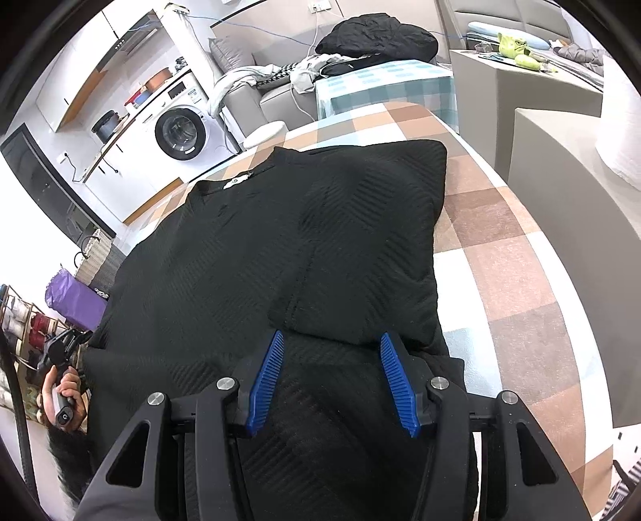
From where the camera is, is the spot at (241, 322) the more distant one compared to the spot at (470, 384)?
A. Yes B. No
A
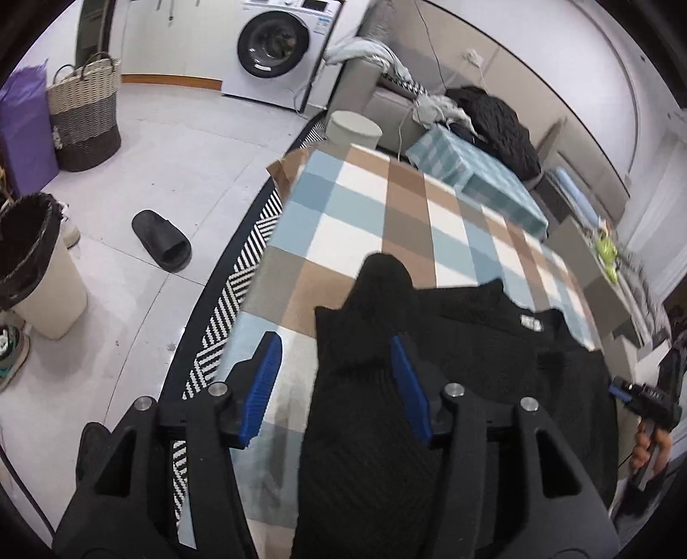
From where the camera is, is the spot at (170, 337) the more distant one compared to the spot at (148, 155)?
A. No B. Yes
A
